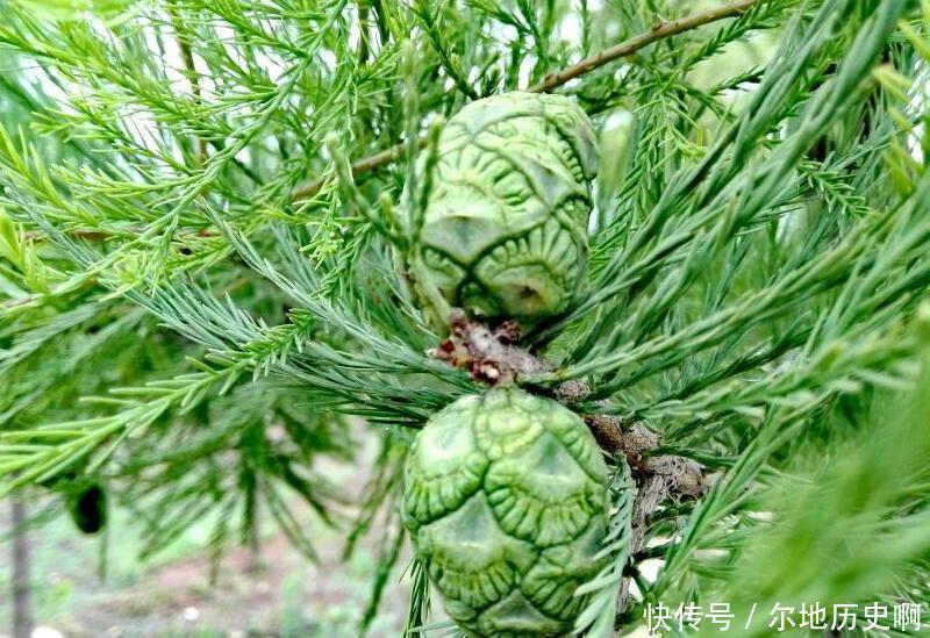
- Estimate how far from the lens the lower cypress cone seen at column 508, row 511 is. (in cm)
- Roughly 11.5 cm
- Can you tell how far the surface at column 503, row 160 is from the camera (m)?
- Roughly 0.120 m
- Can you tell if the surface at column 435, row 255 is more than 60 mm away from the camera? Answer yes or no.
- Yes
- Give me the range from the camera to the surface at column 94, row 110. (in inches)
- Roughly 5.6 in
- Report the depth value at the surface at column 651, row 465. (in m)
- Roughly 0.141 m
